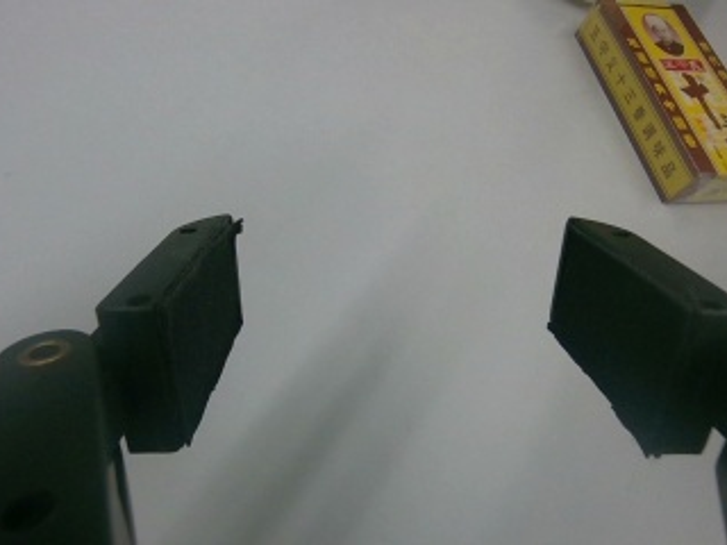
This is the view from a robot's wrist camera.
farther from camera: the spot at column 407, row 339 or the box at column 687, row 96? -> The box at column 687, row 96, by depth.
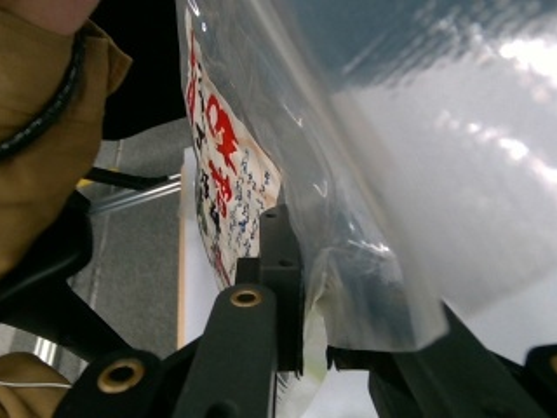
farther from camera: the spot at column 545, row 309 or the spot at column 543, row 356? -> The spot at column 545, row 309, by depth.
